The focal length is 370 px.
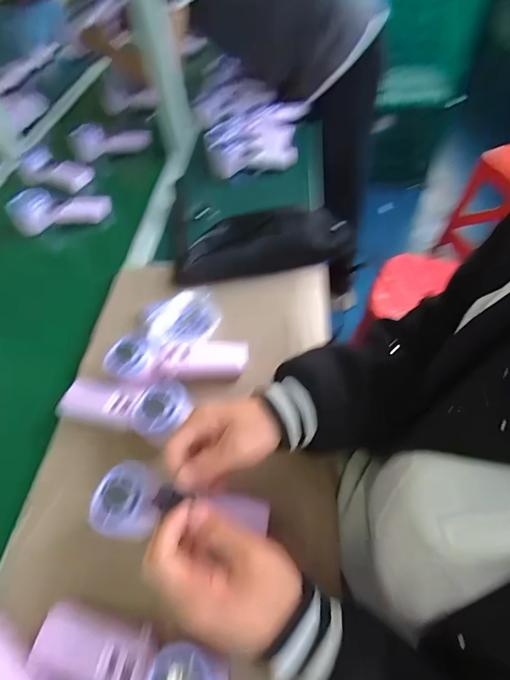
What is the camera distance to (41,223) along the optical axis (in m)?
0.69

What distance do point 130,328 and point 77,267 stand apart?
0.875ft

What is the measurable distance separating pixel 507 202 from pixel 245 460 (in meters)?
1.70

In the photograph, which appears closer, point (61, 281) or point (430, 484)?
point (430, 484)

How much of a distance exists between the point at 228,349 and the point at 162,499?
215 mm

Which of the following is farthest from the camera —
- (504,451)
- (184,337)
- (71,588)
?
(184,337)

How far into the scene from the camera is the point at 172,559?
261 mm

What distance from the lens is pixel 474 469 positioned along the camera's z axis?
9.68 inches

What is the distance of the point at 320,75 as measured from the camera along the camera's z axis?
1081 mm

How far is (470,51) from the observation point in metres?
1.63

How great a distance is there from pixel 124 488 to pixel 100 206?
1.932 feet

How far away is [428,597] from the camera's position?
277 millimetres

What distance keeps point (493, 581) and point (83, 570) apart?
0.35 m

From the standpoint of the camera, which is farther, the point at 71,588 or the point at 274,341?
the point at 274,341

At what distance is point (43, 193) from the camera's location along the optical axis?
0.69 meters

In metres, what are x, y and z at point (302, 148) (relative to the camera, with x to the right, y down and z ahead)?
(0.130, -0.531, 1.017)

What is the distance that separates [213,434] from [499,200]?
168.8cm

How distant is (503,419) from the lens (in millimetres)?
233

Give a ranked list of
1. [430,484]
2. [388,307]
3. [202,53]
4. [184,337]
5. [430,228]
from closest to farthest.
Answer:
[430,484]
[184,337]
[388,307]
[202,53]
[430,228]

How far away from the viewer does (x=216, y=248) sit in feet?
1.97

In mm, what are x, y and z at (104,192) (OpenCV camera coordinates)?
(-388, -380, 949)

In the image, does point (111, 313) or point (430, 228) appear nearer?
point (111, 313)

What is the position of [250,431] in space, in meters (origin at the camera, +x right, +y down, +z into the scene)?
(-0.004, 0.080, 0.321)
